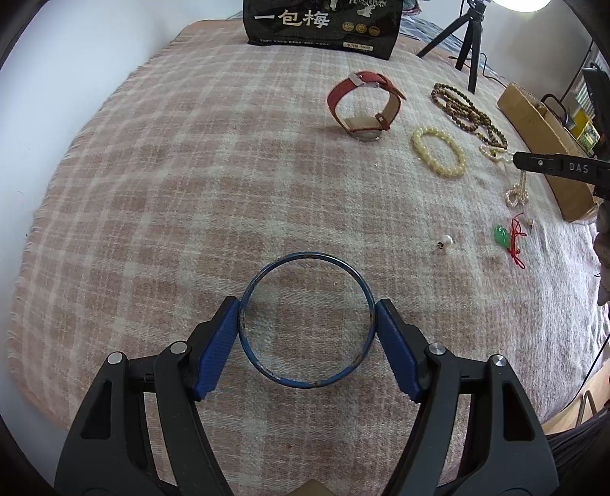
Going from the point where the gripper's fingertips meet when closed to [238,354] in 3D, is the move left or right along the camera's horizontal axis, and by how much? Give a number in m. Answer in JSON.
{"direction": "left", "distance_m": 0.035}

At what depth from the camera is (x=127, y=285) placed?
0.12 m

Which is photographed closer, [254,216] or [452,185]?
[254,216]

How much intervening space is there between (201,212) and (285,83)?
0.17 meters

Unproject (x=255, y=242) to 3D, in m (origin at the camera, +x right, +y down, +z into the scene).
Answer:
(-0.030, 0.001, 0.136)

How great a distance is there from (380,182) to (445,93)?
22.5cm

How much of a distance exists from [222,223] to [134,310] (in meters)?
0.08

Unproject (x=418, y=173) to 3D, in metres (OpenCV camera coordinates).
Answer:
(0.089, -0.053, 0.166)

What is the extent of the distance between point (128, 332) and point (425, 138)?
28.3cm

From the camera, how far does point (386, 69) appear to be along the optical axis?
9.91 inches

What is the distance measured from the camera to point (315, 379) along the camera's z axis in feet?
0.35

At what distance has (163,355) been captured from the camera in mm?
66

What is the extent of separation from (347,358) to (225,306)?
69mm

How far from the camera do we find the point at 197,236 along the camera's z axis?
0.442 ft

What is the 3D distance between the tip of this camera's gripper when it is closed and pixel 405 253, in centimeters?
6.9

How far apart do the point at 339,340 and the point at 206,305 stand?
7.5cm

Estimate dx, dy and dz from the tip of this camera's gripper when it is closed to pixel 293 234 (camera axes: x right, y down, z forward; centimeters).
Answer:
(-0.7, -3.8, 0.9)

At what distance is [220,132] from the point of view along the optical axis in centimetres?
17.1

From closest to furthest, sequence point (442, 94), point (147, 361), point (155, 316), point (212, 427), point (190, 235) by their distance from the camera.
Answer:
point (147, 361) < point (212, 427) < point (155, 316) < point (190, 235) < point (442, 94)

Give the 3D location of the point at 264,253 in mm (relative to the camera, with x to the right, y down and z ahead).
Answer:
(-23, 8, 134)

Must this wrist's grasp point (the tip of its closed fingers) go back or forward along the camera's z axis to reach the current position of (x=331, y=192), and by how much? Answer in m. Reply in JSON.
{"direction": "forward", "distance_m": 0.023}

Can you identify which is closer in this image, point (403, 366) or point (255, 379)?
point (403, 366)

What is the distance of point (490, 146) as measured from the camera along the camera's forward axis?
200 millimetres

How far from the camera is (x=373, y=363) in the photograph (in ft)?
0.37

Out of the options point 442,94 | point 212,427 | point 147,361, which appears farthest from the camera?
point 442,94

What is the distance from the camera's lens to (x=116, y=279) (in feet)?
0.39

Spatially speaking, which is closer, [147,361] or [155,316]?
[147,361]
